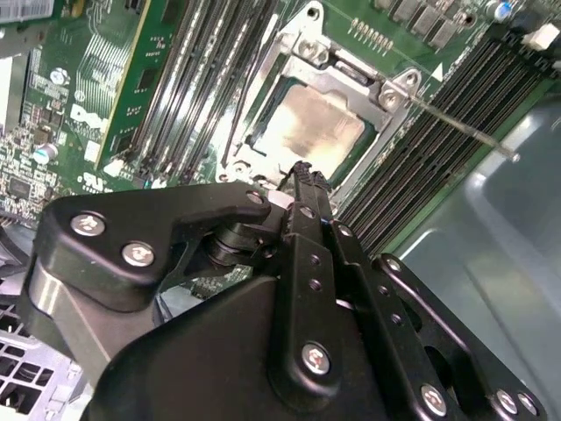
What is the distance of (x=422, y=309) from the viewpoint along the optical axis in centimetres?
10.3

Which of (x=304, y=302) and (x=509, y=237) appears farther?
(x=509, y=237)

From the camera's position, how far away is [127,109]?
0.15m

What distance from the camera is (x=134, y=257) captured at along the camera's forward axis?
67 millimetres

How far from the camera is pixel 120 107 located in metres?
0.14

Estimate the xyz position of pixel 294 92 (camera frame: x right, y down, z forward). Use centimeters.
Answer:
(0.8, -5.5, 16.4)

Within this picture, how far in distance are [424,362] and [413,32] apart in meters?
0.14

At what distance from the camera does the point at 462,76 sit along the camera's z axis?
164 mm

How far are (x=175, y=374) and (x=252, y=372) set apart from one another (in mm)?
14

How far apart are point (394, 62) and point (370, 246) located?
110mm

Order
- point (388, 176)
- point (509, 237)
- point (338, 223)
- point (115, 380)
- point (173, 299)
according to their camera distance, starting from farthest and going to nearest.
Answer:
1. point (173, 299)
2. point (388, 176)
3. point (509, 237)
4. point (338, 223)
5. point (115, 380)

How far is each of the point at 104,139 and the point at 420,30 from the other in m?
0.14

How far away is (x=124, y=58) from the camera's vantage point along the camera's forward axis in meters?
0.16

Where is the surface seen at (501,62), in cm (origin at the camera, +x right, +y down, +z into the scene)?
(10.3, -6.8, 15.9)

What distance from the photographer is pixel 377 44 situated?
0.16 metres

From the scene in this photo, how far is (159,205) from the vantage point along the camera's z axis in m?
0.09

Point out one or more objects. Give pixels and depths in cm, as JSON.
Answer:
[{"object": "thin silver locking lever", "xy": [444, 117], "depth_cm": 17.5}, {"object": "cpu cover", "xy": [351, 81], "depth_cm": 16.2}]

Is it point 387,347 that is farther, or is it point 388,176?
point 388,176
